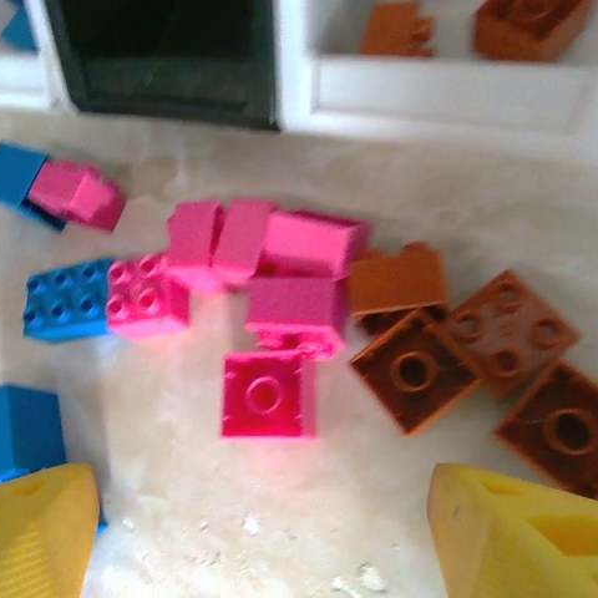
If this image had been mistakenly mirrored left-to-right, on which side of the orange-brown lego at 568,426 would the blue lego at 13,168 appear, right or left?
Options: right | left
right
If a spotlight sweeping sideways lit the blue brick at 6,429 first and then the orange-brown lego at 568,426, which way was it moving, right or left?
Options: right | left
right
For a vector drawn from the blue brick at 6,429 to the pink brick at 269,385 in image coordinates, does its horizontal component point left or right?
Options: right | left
right
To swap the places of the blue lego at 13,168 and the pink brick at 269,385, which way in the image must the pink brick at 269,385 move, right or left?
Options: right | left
left
